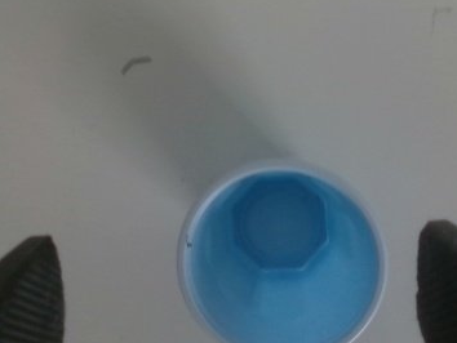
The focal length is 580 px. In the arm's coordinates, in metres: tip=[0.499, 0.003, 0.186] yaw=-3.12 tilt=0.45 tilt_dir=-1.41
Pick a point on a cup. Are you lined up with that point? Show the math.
Cup: pixel (282, 258)
Where the gripper would land: (263, 202)
Offset right in the image ~ 0.007 m
Offset up in the image ~ -0.026 m
Image right, in the arm's axes = (cos(yaw), sin(yaw)) = (cos(-3.12), sin(-3.12)) = (-1.000, -0.022)
Image up, in the arm's axes = (-sin(yaw), cos(yaw)) = (0.022, -1.000)
Move = offset right * image right + offset up * image up = 0.007 * (-1.000, -0.022) + (-0.026) * (0.022, -1.000) = (-0.008, 0.026) m
Goal = tip + move = (0.499, 0.003) + (-0.008, 0.026) = (0.491, 0.029) m
Length of the move = sqrt((-0.008)**2 + 0.026**2) = 0.027 m
Lined up (within 0.02 m)? 0.027 >= 0.02, so no
